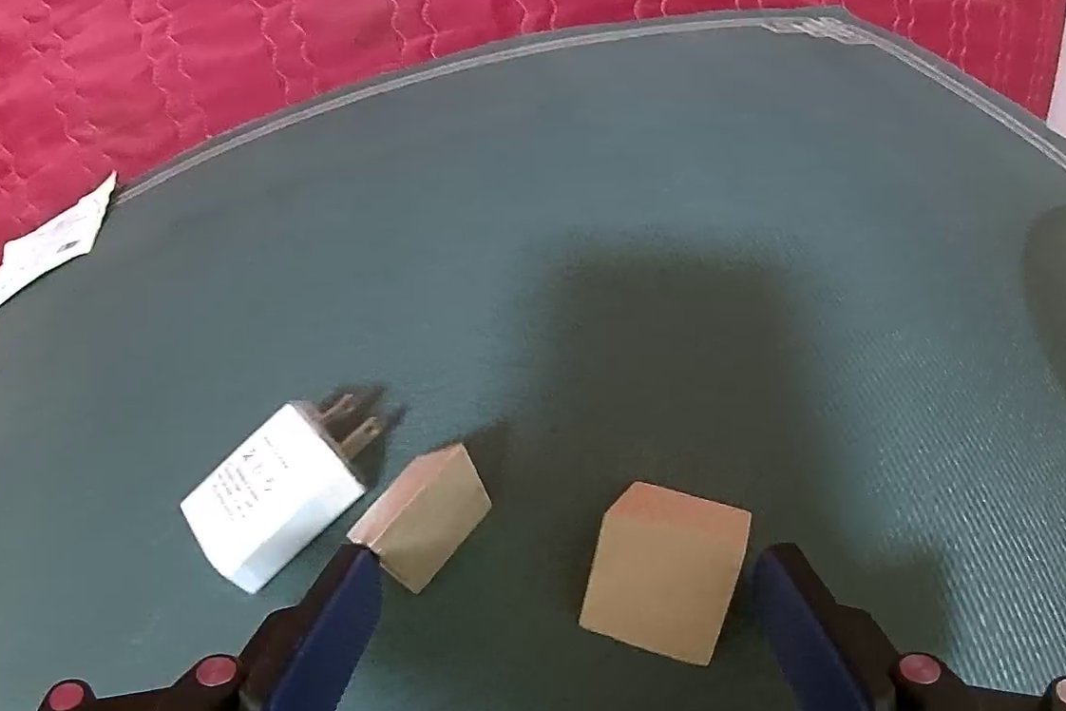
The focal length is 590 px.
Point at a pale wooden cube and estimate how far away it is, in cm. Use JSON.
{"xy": [665, 566], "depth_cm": 11.2}
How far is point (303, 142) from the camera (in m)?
0.313
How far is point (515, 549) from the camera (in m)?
0.135
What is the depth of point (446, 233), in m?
0.222
